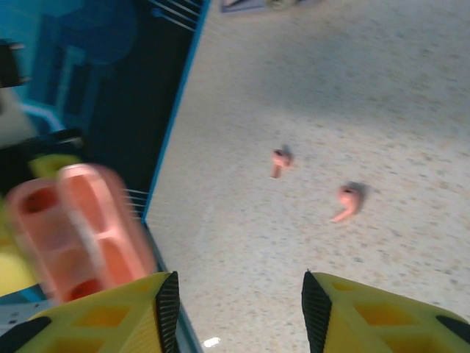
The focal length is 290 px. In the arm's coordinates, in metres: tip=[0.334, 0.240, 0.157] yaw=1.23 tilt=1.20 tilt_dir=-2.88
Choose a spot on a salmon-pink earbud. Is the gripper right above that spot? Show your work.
Salmon-pink earbud: at (349, 196)
Where the gripper would land: (443, 293)
Gap right in the picture: about -0.041 m
Gap up in the picture: about 0.070 m
Picture right, in the arm's axes = (cos(yaw), sin(yaw)) = (cos(1.23), sin(1.23)) = (0.334, 0.942)
Picture up, in the arm's axes = (-sin(yaw), cos(yaw)) = (-0.942, 0.334)
Move = gap right * picture right + gap up * picture up = -0.041 * (0.334, 0.942) + 0.070 * (-0.942, 0.334) = (-0.080, -0.015) m
New position = tip + move = (0.334, 0.240) + (-0.080, -0.015) = (0.254, 0.225) m
Length of the move = sqrt((-0.080)^2 + (-0.015)^2) = 0.081 m
Lined up (within 0.02 m)? 0.081 >= 0.02, so no
